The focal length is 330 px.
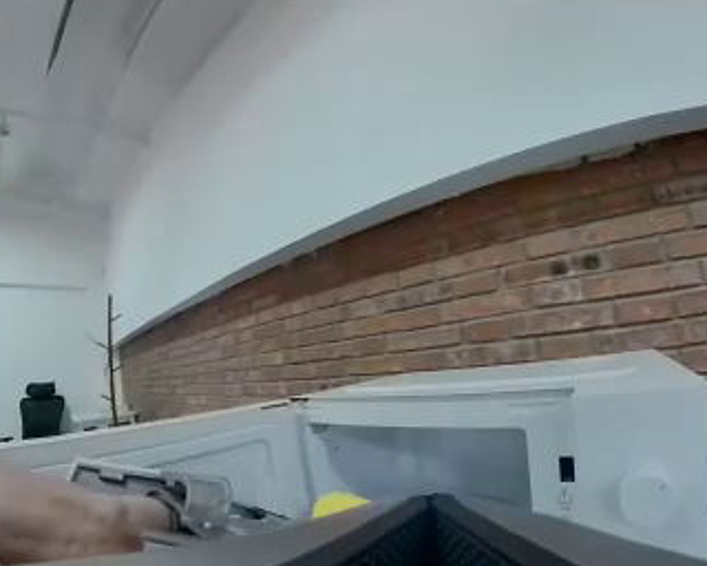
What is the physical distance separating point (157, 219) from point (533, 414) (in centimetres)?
242.1

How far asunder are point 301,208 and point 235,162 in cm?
57.1

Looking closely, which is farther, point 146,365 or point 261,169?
point 146,365

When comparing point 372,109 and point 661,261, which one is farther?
point 372,109

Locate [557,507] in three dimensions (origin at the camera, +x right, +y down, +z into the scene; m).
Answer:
(0.156, 0.179, 0.194)

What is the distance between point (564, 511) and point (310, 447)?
31.3cm

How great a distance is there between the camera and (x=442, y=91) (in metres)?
0.76

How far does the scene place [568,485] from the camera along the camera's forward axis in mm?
190

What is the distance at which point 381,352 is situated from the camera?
37.21 inches

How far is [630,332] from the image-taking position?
516 mm

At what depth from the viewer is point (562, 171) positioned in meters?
0.65

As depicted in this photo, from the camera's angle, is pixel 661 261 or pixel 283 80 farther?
pixel 283 80

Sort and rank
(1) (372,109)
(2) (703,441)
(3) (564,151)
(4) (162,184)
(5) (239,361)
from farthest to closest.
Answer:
(4) (162,184), (5) (239,361), (1) (372,109), (3) (564,151), (2) (703,441)

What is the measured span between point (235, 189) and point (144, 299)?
132.7 centimetres

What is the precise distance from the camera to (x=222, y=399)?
1.58m

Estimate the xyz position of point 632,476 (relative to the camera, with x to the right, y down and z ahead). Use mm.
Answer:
(169, 119, 138)

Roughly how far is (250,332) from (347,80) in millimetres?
1014

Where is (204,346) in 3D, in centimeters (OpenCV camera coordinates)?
(-79.6, 31.2, 175.0)

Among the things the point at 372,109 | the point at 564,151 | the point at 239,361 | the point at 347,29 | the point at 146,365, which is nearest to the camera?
the point at 564,151

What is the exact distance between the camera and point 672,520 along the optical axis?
0.11 m

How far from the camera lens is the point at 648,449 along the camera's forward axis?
0.14 meters

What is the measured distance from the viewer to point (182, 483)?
7.19 inches

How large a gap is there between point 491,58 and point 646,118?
1.242ft
